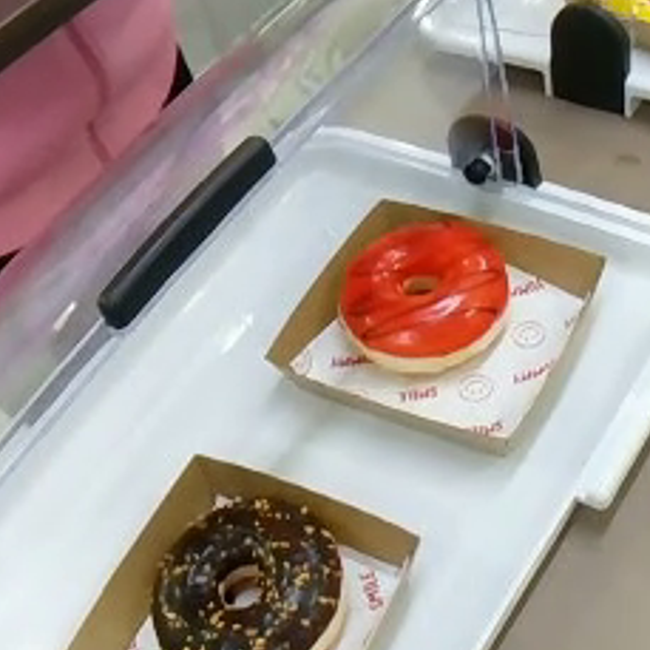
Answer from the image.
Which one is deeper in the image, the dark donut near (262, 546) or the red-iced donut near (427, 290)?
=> red-iced donut
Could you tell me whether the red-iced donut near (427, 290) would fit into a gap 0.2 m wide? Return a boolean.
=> true
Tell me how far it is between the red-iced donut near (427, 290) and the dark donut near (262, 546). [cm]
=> 16.8
